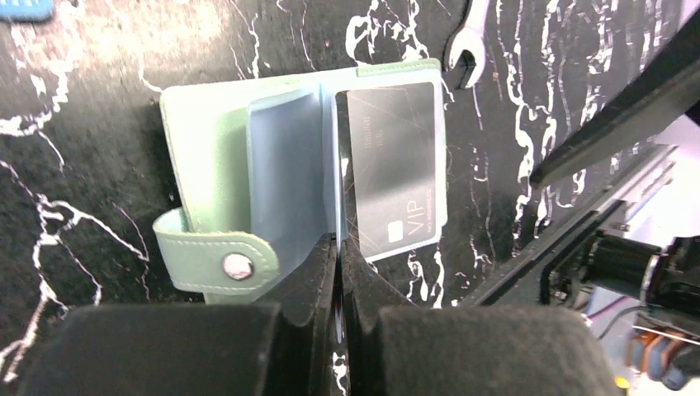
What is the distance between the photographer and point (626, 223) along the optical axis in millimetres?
474

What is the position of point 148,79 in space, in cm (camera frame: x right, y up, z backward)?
(-7.1, 4.5, -12.9)

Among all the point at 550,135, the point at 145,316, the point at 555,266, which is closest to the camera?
the point at 145,316

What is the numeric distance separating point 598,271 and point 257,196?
420 mm

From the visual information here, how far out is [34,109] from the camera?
113 mm

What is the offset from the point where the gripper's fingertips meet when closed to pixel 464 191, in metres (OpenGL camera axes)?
(0.089, 0.025, -0.107)

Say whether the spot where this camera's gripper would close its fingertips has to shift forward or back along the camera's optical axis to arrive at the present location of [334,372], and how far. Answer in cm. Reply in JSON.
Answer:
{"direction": "forward", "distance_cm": 6.7}

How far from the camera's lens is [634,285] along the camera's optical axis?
365 millimetres

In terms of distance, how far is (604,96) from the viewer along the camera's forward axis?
36.9 centimetres

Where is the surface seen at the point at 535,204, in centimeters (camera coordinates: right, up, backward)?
(17.6, -0.2, -32.6)

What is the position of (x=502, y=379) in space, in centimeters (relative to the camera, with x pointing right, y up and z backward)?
(1.3, -1.5, -3.0)

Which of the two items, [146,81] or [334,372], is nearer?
[146,81]

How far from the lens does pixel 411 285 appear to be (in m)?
0.24

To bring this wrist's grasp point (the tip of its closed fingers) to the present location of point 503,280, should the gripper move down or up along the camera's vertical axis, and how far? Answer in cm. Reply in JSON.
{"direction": "down", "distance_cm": 5.4}

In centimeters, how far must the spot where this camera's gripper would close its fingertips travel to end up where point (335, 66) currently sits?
8.7

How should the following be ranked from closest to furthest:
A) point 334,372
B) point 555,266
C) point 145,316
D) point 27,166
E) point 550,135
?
point 145,316, point 27,166, point 334,372, point 550,135, point 555,266

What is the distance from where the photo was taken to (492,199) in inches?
11.06

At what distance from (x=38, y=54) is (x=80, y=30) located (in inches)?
0.57

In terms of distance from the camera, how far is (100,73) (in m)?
0.12

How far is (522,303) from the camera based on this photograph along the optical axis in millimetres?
359

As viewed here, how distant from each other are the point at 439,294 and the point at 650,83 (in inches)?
7.51

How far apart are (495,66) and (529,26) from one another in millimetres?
50

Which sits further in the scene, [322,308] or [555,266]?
[555,266]

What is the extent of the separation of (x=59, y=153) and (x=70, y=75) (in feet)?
0.09

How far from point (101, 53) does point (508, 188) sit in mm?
281

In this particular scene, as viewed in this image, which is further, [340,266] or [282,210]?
[282,210]

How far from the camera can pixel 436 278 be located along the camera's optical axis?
25.9 cm
